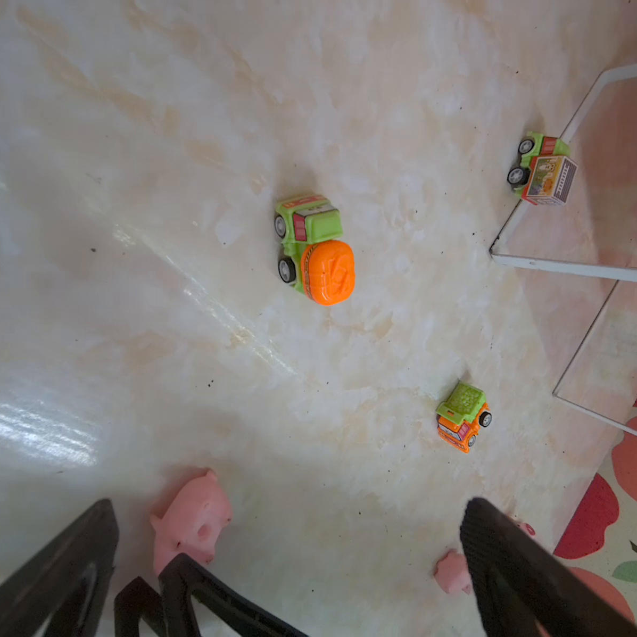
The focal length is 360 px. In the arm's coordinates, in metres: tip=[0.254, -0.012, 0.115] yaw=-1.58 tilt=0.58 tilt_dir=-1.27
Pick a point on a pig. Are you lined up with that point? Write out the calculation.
Pig: at (194, 518)
Where the gripper would land: (175, 362)
Error right in the image ≈ -0.003 m
Error up in the image ≈ -0.072 m
Image right, in the arm's axes = (cos(yaw), sin(yaw)) = (cos(-1.58), sin(-1.58)) = (-0.009, -1.000)
Image up, in the arm's axes = (-sin(yaw), cos(yaw)) = (1.000, -0.009)
Move = error right × image right + error up × image up = -0.003 × (-0.009, -1.000) + (-0.072) × (1.000, -0.009) = (-0.072, 0.004) m
Goal = tip + move = (0.254, -0.012) + (-0.072, 0.004) = (0.182, -0.008) m
Distance to move = √((-0.072)² + 0.004²) = 0.072 m
Lined up (within 0.02 m)? 0.072 ≥ 0.02, so no
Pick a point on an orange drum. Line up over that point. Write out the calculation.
Orange drum: at (316, 253)
Where the gripper would land: (175, 362)
Error right in the image ≈ 0.063 m
Error up in the image ≈ 0.051 m
Image right, in the arm's axes = (cos(yaw), sin(yaw)) = (cos(-1.58), sin(-1.58)) = (-0.009, -1.000)
Image up, in the arm's axes = (-sin(yaw), cos(yaw)) = (1.000, -0.009)
Move = error right × image right + error up × image up = 0.063 × (-0.009, -1.000) + 0.051 × (1.000, -0.009) = (0.050, -0.063) m
Goal = tip + move = (0.254, -0.012) + (0.050, -0.063) = (0.304, -0.075) m
Distance to move = √(0.050² + (-0.063)²) = 0.080 m
Lined up already (within 0.02 m)? 0.080 ≥ 0.02, so no
